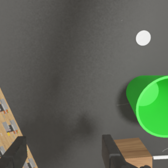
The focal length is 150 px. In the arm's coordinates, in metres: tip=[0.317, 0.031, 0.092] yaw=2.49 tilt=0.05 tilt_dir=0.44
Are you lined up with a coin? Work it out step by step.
Coin: at (142, 38)
Spot straight below the gripper: (70, 101)
Gap right in the image ≈ 0.125 m
Gap up in the image ≈ 0.112 m
Image right, in the arm's axes = (cos(yaw), sin(yaw)) = (cos(2.49), sin(2.49)) = (-0.795, 0.606)
Image up, in the arm's axes = (-sin(yaw), cos(yaw)) = (-0.606, -0.795)
Move = gap right × image right + gap up × image up = 0.125 × (-0.795, 0.606) + 0.112 × (-0.606, -0.795) = (-0.167, -0.013) m
Goal = tip + move = (0.317, 0.031) + (-0.167, -0.013) = (0.150, 0.018) m
Length of the move = √((-0.167)² + (-0.013)²) = 0.168 m
Lined up (within 0.02 m)? 0.168 ≥ 0.02, so no
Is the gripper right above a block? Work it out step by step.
Block: at (134, 152)
Spot straight below the gripper: (70, 101)
Gap right in the image ≈ 0.110 m
Gap up in the image ≈ -0.077 m
Image right, in the arm's axes = (cos(yaw), sin(yaw)) = (cos(2.49), sin(2.49)) = (-0.795, 0.606)
Image up, in the arm's axes = (-sin(yaw), cos(yaw)) = (-0.606, -0.795)
Move = gap right × image right + gap up × image up = 0.110 × (-0.795, 0.606) + (-0.077) × (-0.606, -0.795) = (-0.041, 0.128) m
Goal = tip + move = (0.317, 0.031) + (-0.041, 0.128) = (0.276, 0.159) m
Length of the move = √((-0.041)² + 0.128²) = 0.134 m
Lined up (within 0.02 m)? 0.134 ≥ 0.02, so no
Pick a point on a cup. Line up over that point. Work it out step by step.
Cup: at (159, 103)
Spot straight below the gripper: (70, 101)
Gap right in the image ≈ 0.155 m
Gap up in the image ≈ 0.001 m
Image right, in the arm's axes = (cos(yaw), sin(yaw)) = (cos(2.49), sin(2.49)) = (-0.795, 0.606)
Image up, in the arm's axes = (-sin(yaw), cos(yaw)) = (-0.606, -0.795)
Move = gap right × image right + gap up × image up = 0.155 × (-0.795, 0.606) + 0.001 × (-0.606, -0.795) = (-0.124, 0.093) m
Goal = tip + move = (0.317, 0.031) + (-0.124, 0.093) = (0.193, 0.124) m
Length of the move = √((-0.124)² + 0.093²) = 0.155 m
Lined up before the move (within 0.02 m)? 0.155 ≥ 0.02, so no
